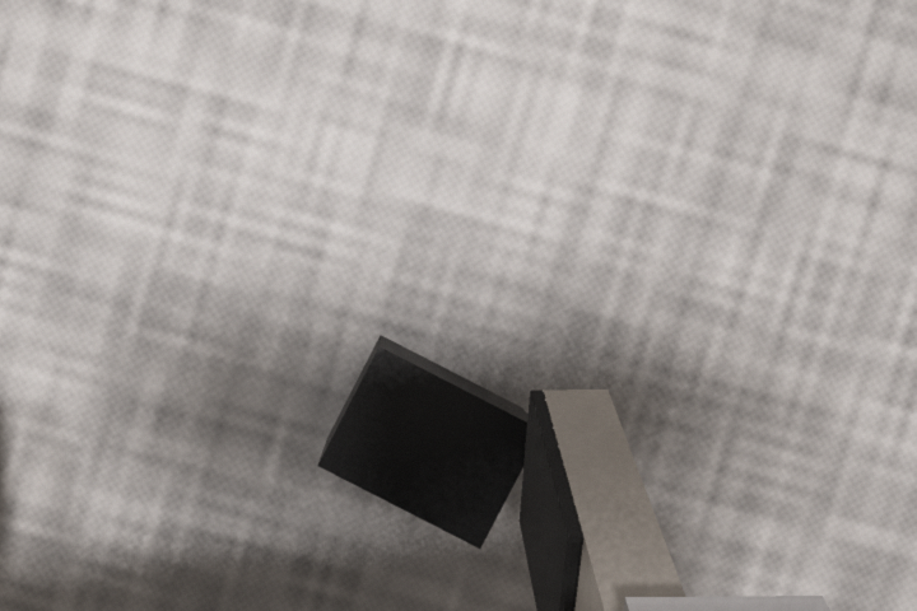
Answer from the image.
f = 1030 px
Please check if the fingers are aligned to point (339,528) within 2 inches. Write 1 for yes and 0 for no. 1
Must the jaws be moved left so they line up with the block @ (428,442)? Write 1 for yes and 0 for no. 0
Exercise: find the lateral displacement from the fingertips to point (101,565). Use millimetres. In the left-right direction, point (101,565) is displaced from the claw by 26 millimetres left.
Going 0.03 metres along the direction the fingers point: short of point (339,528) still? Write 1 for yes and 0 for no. 0
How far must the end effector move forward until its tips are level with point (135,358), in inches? Point (135,358) lies ahead of the gripper tips, along the gripper axis, by 1.2 inches.
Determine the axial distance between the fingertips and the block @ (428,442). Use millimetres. The approach-axis offset between the TCP and the block @ (428,442) is 6 millimetres.
